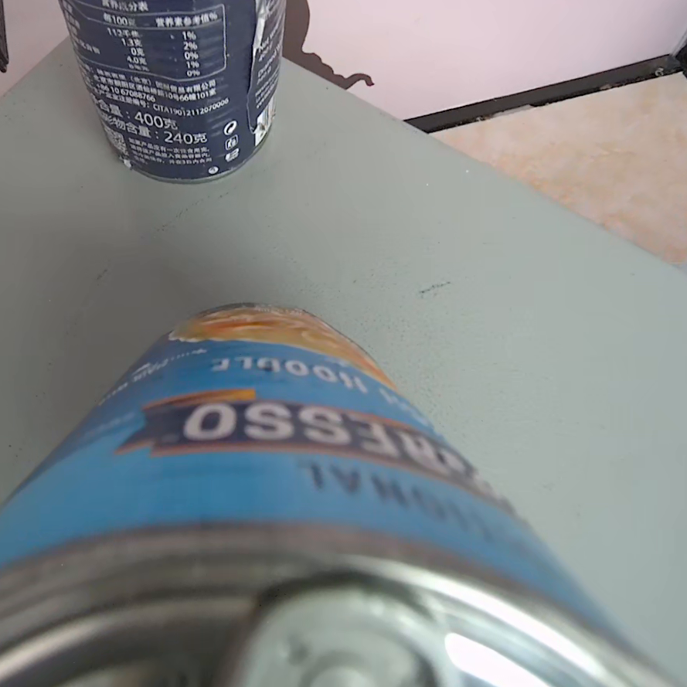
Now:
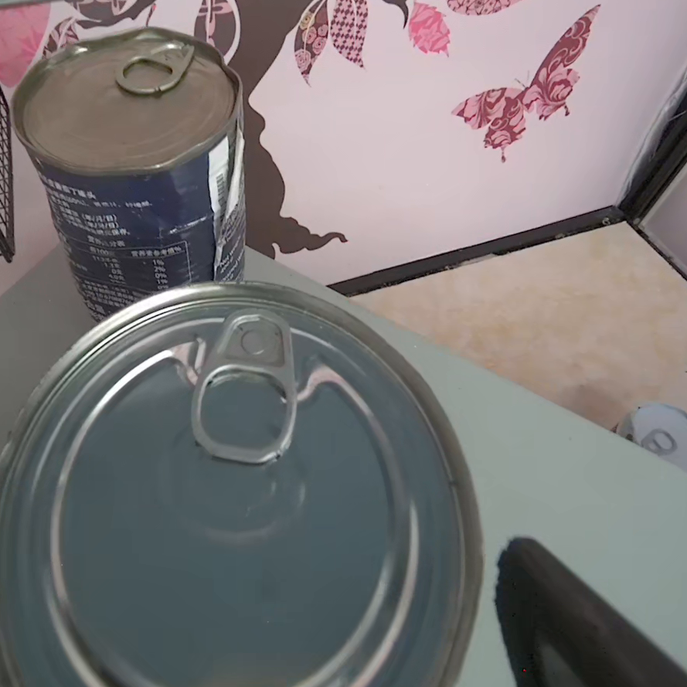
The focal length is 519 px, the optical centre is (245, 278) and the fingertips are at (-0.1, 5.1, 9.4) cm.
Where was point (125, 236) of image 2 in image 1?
out of view
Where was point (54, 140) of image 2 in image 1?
out of view
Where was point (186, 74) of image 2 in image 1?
out of view
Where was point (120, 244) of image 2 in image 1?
[142, 7]
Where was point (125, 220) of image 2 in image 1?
out of view
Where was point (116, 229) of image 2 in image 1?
out of view
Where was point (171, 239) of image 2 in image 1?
[206, 1]
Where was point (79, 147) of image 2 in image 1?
out of view
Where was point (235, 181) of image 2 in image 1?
out of view
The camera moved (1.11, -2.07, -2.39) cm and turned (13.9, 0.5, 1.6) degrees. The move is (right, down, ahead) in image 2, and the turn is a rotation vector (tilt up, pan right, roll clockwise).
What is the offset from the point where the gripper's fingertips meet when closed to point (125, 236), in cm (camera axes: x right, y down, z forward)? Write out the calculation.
Same point in image 1: out of view, so can't triangulate
Estimated depth ≈ 16.8 cm
Right of the camera = (x − centre x) × depth / focal length = (125 − 245) × 16.8 / 519 = -3.9 cm
Down from the camera = (y − centre y) × depth / focal length = (236 − 278) × 16.8 / 519 = -1.4 cm
From the fingertips = (right, down, depth) − fingertips = (-3.9, -1.4, 16.8) − (-0.1, 5.1, 9.4) = (-3.8, -6.5, 7.4) cm
If I closed now, would that point be between the fingertips? no
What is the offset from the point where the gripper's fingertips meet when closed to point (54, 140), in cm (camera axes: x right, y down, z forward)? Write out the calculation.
Same point in image 1: out of view, so can't triangulate
Estimated depth ≈ 15.8 cm
Right of the camera ≈ -5.8 cm
Down from the camera ≈ -3.9 cm
From the fingertips = (right, down, depth) − fingertips = (-5.8, -3.9, 15.8) − (-0.1, 5.1, 9.4) = (-5.7, -9.0, 6.4) cm
If I closed now, would that point be between the fingertips? no
